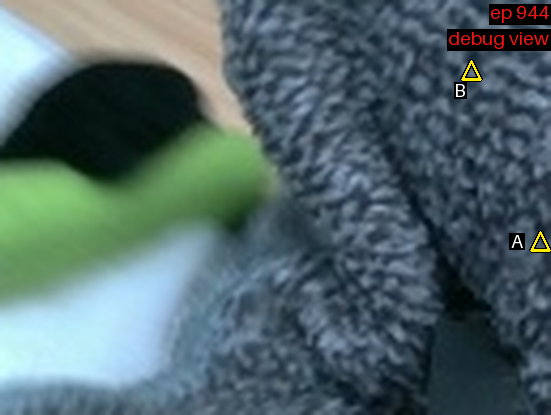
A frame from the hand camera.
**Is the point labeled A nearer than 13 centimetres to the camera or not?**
yes

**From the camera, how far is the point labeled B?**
approx. 9.4 centimetres

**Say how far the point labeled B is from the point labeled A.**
approx. 2.0 centimetres

